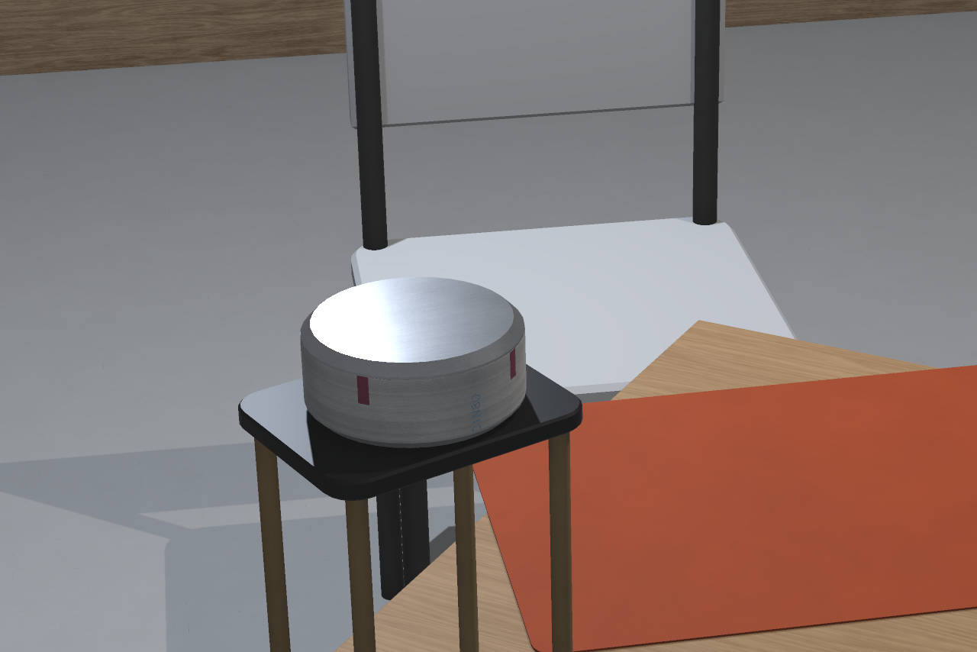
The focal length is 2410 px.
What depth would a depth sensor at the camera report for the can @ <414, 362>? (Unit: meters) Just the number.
0.88
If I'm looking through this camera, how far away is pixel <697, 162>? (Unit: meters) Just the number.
2.73
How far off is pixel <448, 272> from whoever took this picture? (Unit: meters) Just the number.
2.66
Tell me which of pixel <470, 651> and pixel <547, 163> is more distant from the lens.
pixel <547, 163>
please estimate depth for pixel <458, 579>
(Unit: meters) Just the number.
1.02
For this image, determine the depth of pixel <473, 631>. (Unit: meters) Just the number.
1.03
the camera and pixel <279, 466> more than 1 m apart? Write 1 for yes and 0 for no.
1
